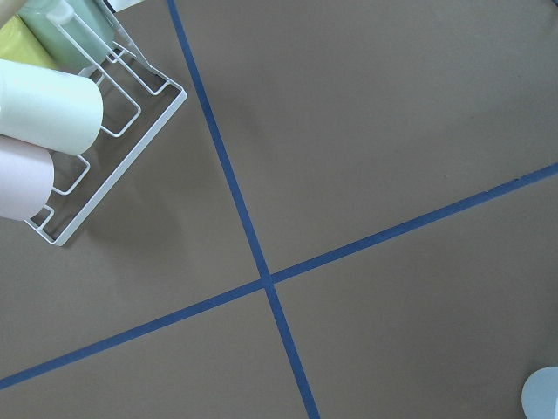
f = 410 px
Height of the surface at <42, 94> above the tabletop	13 cm
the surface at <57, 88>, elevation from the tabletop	12 cm
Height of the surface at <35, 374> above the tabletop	0 cm
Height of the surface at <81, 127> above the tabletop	10 cm
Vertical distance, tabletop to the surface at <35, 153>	10 cm
